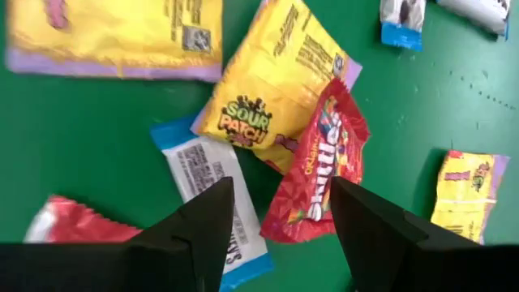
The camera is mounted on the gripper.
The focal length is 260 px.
the red packet @ column 323, row 165 left-right relation to gripper = right
approach-axis distance from fingertips to the red packet @ column 323, row 165 (cm) = 2
